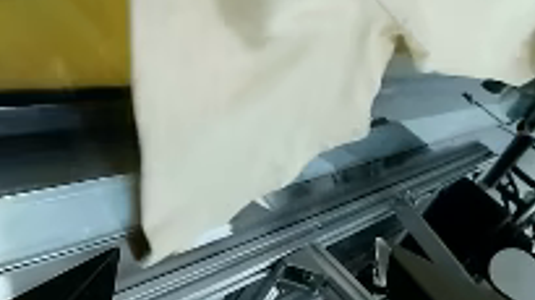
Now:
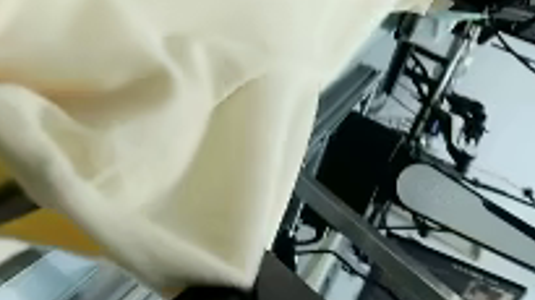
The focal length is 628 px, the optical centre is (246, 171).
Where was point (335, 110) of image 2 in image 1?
[450, 170]
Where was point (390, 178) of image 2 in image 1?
[487, 250]
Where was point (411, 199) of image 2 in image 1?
[502, 277]
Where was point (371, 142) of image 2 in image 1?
[478, 210]
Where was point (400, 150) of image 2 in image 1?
[505, 226]
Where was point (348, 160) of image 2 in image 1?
[449, 221]
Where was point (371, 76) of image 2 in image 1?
[487, 156]
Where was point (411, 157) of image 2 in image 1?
[513, 239]
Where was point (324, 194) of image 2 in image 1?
[430, 234]
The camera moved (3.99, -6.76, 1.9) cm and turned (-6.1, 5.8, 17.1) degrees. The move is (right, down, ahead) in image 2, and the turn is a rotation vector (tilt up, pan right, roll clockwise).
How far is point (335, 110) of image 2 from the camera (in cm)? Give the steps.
In image 1: (450, 170)
Lens distortion: small
Without the rotation = (450, 170) rotated by (6.1, -5.8, -17.1) degrees = (365, 55)
Disparity in y = 55 - 110 = -55 px
Pixels from centre = 55 - 171 = -116 px
Depth = (focal length * move down - pixels from centre * move ahead) / disparity = (628 * (-6.76) - (-116) * 1.9) / (-55) = (-4245.28 - (-220.4)) / (-55) = -4024.88 / (-55) = 73.2 cm
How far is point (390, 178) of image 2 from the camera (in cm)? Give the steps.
In image 1: (487, 250)
Lens distortion: small
Without the rotation = (487, 250) rotated by (6.1, -5.8, -17.1) degrees = (419, 120)
Disparity in y = 120 - 178 = -58 px
Pixels from centre = 120 - 171 = -51 px
Depth = (focal length * move down - pixels from centre * move ahead) / disparity = (628 * (-6.76) - (-51) * 1.9) / (-58) = (-4245.28 - (-96.9)) / (-58) = -4148.38 / (-58) = 71.5 cm
